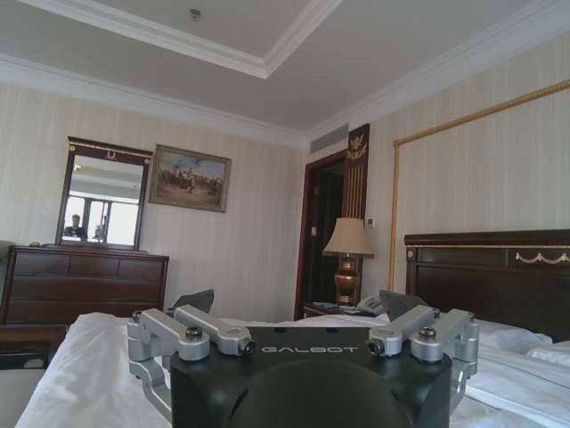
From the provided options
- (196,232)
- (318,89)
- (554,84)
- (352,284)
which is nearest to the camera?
(554,84)

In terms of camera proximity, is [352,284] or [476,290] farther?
[352,284]

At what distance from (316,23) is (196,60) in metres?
1.072

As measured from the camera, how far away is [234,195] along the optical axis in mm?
3889

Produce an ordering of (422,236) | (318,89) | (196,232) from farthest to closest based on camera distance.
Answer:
(196,232), (318,89), (422,236)

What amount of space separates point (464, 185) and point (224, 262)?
245.6cm

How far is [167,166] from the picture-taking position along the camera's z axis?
141.05 inches

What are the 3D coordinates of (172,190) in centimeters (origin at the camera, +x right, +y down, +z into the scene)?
(-111.9, -27.7, 358.7)

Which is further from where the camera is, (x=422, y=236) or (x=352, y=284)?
(x=352, y=284)

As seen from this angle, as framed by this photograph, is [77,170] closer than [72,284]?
No

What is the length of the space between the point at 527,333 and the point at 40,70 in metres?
4.106

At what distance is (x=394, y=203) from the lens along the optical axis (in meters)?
2.860

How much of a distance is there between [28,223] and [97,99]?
1.299 meters

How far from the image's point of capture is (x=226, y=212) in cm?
383.4

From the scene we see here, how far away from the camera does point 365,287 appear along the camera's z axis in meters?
3.047

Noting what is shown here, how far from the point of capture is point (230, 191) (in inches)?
152.43

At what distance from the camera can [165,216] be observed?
3.546 m

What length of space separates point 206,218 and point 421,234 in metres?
2.191

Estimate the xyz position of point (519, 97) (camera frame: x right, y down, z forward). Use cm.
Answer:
(140.6, -70.7, 204.3)

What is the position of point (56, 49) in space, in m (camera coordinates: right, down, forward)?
(-1.835, -1.371, 2.824)

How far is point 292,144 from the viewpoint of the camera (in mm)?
4252

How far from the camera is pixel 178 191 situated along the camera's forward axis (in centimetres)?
361.5

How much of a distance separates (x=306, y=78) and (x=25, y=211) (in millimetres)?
2713
